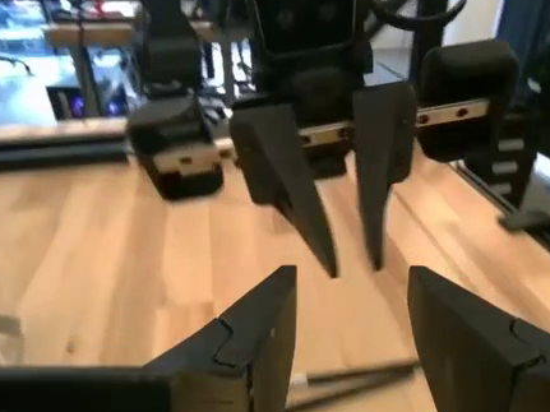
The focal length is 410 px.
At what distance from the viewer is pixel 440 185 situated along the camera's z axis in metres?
0.499

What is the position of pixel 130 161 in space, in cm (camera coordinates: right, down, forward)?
(-19.3, -6.0, 58.4)

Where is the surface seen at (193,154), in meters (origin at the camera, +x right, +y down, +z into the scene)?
(-0.039, -0.024, 0.205)

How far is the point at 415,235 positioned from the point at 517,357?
14.55 inches

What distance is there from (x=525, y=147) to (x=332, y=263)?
657 mm

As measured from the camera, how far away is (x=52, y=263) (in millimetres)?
402

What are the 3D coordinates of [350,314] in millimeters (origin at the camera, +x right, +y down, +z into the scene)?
(61, 87, 325)

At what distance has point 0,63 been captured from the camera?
12.512 ft

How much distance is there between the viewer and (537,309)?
315mm

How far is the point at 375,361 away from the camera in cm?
28.5

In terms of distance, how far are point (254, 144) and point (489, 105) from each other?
123 mm

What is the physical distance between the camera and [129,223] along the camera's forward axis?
0.454m

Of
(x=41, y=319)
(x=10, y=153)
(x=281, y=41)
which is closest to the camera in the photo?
(x=281, y=41)

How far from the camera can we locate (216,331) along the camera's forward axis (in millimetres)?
70

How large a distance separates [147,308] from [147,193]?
199 mm

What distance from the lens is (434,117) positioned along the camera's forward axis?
20.8 centimetres

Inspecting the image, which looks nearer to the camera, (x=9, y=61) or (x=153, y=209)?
(x=153, y=209)

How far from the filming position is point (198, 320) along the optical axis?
1.082 feet

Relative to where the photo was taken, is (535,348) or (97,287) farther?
(97,287)

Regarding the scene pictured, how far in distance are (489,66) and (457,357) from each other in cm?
16.6

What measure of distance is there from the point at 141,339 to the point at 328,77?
23.7 centimetres

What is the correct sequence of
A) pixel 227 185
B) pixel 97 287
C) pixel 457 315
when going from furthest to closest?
pixel 227 185 > pixel 97 287 > pixel 457 315

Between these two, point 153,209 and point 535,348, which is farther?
point 153,209
